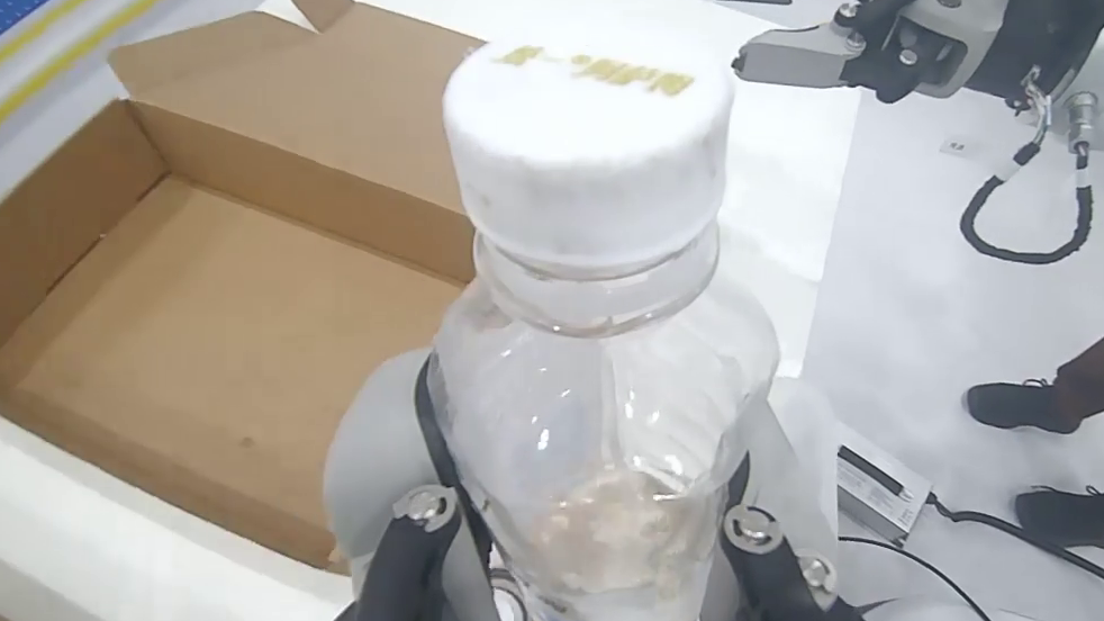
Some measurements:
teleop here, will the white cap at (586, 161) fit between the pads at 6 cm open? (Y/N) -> Y.
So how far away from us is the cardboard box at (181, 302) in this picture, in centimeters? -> 36.0 cm.
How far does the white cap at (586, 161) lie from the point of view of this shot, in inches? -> 2.4 in.
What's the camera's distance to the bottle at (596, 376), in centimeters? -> 8.7 cm.
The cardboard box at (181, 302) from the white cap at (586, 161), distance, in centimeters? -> 41.3 cm.
